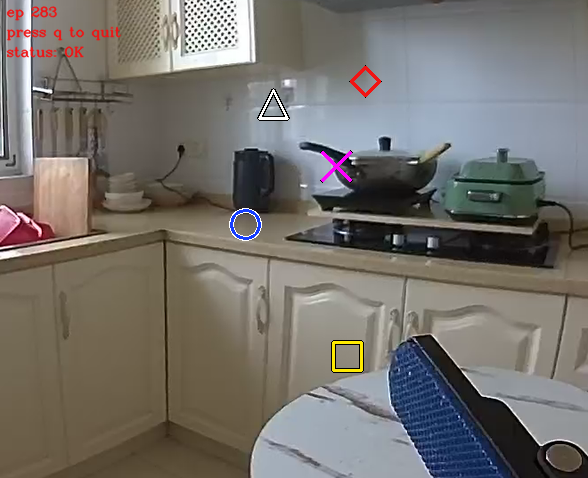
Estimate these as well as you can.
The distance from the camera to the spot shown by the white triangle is 2.13 metres.
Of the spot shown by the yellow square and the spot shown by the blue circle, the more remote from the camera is the spot shown by the blue circle.
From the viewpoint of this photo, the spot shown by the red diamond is 1.94 metres away.
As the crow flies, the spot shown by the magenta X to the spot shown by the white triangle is 0.59 metres.
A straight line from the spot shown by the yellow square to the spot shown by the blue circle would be 0.57 metres long.
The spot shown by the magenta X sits 1.66 metres from the camera.
